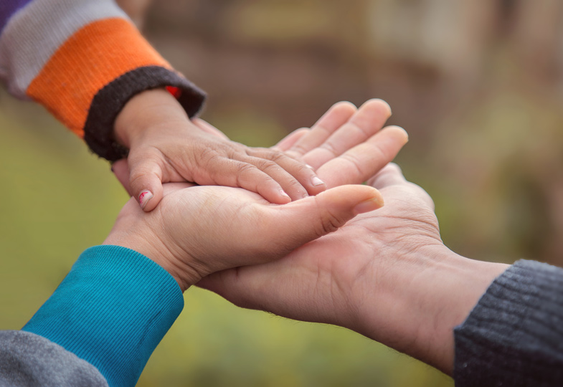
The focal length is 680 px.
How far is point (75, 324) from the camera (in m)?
0.27
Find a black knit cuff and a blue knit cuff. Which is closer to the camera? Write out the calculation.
Black knit cuff: at (122, 94), depth ≈ 36.3 cm
Blue knit cuff: at (111, 312), depth ≈ 28.2 cm
Comparison: 28.2 < 36.3
Closer: blue knit cuff
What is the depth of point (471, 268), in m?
0.27
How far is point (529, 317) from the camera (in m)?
0.24
